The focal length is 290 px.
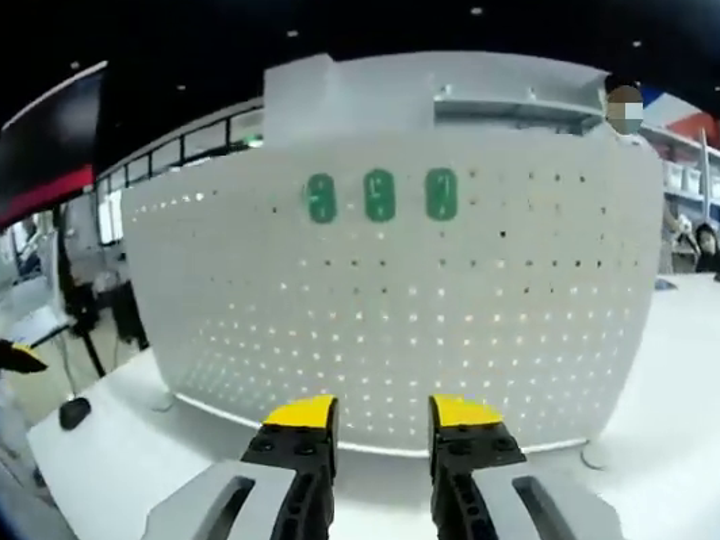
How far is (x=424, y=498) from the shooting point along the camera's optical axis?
242 millimetres

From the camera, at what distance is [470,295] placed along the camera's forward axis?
0.24m

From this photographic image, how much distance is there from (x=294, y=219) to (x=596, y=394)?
0.39 m

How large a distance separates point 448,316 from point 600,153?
0.21m

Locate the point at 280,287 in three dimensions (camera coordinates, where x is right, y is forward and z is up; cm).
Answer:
(-8.1, 28.5, -1.8)

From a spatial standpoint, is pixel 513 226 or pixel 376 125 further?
pixel 376 125

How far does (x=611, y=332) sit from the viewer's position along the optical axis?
0.21 m

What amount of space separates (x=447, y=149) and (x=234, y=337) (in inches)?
12.24

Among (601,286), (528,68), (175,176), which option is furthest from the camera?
(528,68)

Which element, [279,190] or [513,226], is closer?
[513,226]

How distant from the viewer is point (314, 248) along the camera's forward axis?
0.26 meters

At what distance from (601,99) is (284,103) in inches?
117.46

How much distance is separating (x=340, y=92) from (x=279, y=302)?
2.80 meters

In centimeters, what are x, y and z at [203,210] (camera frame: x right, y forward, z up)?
(-17.8, 28.6, 6.6)

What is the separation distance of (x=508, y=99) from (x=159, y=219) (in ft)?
7.55

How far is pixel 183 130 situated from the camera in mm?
3584

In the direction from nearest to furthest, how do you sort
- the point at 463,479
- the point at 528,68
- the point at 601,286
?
the point at 463,479 → the point at 601,286 → the point at 528,68

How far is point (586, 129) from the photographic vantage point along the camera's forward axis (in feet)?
6.12

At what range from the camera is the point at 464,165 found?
0.21 m

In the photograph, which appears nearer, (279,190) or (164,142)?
(279,190)

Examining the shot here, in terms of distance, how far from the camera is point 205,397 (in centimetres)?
38.9

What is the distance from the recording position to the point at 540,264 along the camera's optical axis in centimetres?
21.6

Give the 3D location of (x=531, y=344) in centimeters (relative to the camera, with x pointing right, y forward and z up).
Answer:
(16.4, 23.6, -7.4)
